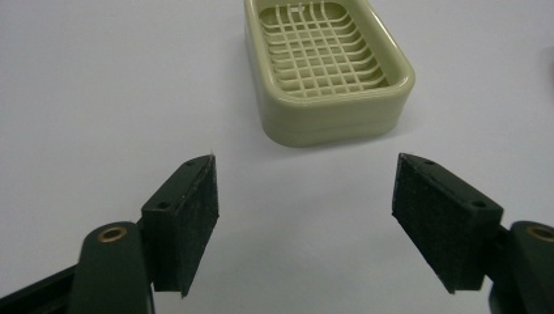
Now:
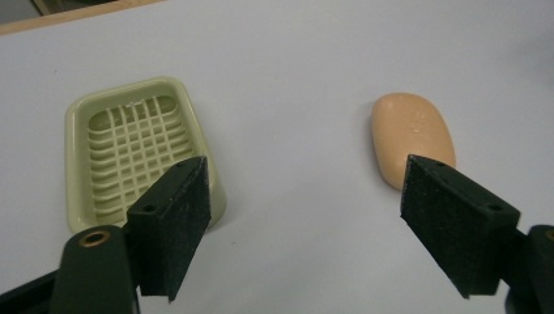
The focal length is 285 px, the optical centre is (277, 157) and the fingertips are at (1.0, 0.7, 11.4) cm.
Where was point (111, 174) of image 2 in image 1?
[290, 72]
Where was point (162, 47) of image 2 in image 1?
out of view
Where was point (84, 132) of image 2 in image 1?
[260, 24]
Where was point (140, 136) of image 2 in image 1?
[312, 41]
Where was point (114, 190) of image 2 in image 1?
[294, 85]
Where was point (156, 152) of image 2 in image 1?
[333, 60]
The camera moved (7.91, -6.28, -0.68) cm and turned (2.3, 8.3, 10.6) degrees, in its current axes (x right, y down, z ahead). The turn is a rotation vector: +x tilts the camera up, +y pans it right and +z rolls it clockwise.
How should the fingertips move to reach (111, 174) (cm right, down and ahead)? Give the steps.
In image 1: (290, 72)
Lens distortion: small
Corrected for the turn = (290, 72) rotated by (-2.3, -8.3, -10.6) degrees = (234, 87)
Parallax in x = 234 - 111 = 123 px
Pixels from centre = 234 - 277 = -43 px
Depth = (focal length · move right - pixels from centre · move ahead) / parallax = (285 · 7.91 - (-43) · (-0.68)) / 123 = (2254.35 - 29.24) / 123 = 2225.11 / 123 = 18.1 cm
Right of the camera = (x - centre x) · depth / focal length = (111 - 277) · 18.1 / 285 = -10.5 cm
Down from the camera = (y - centre y) · depth / focal length = (174 - 157) · 18.1 / 285 = 1.1 cm
Offset = (right, down, depth) - fingertips = (-10.5, 1.1, 18.1) - (1.0, 0.7, 11.4) = (-11.5, 0.4, 6.7) cm
Between the fingers? no
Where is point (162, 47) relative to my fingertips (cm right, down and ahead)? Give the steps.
In image 1: out of view, so can't triangulate
Estimated depth ≈ 29.6 cm
Right of the camera = (x - centre x) · depth / focal length = (162 - 277) · 29.6 / 285 = -11.9 cm
Down from the camera = (y - centre y) · depth / focal length = (47 - 157) · 29.6 / 285 = -11.4 cm
Offset = (right, down, depth) - fingertips = (-11.9, -11.4, 29.6) - (1.0, 0.7, 11.4) = (-12.9, -12.1, 18.2) cm
Between the fingers? no
